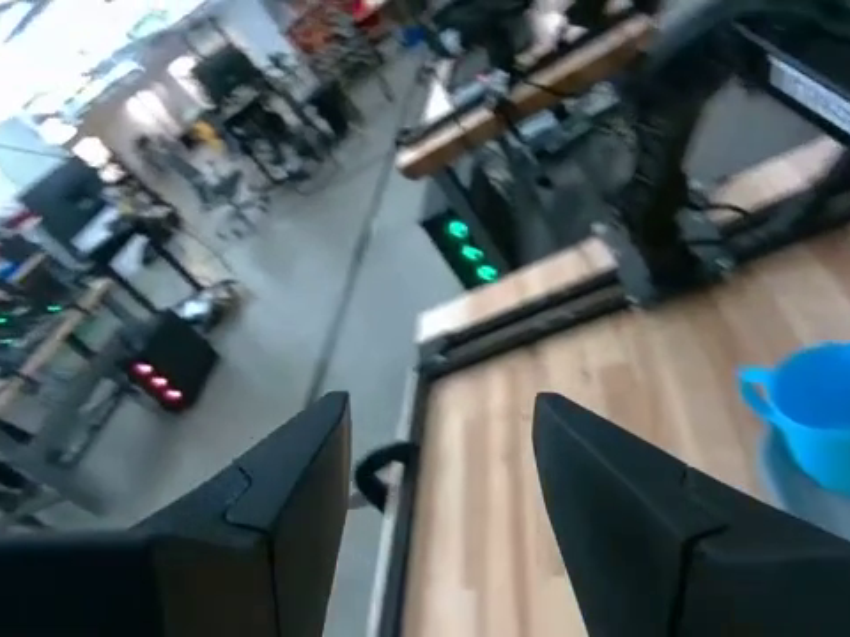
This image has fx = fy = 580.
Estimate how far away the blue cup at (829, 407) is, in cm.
44.5
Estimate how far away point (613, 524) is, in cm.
7.5
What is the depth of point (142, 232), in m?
4.54
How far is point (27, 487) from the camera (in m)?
3.38
